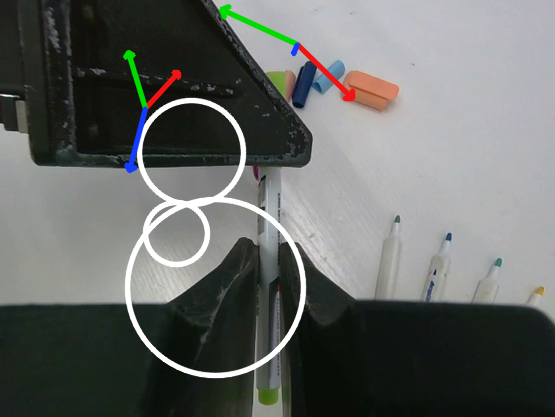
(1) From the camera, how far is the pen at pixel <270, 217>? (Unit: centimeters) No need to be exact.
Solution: 14 centimetres.
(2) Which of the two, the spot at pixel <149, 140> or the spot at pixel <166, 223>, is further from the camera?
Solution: The spot at pixel <166, 223>.
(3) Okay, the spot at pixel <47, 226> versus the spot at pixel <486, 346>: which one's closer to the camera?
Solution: The spot at pixel <486, 346>.
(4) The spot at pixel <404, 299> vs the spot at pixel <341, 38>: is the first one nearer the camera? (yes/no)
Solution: Yes.
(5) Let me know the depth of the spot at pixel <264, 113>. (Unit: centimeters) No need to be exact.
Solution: 12 centimetres.
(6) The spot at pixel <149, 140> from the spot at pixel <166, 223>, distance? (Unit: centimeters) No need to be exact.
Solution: 18 centimetres.
